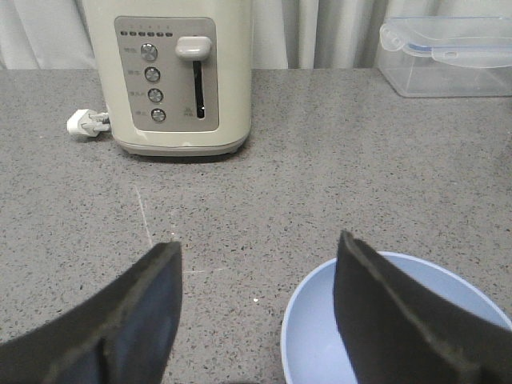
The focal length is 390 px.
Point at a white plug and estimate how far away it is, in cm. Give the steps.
Location: (86, 122)
Edge pixels: (88, 110), (88, 136)
Apparent size = 136 - 110 = 26 px
Physical size ≈ 3.0 cm
Distance from the camera = focal length * physical size / apparent size = 390 * 3.0 / 26 = 45.0 cm
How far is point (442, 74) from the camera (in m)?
0.532
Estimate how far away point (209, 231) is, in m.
0.347
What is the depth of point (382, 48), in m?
0.578
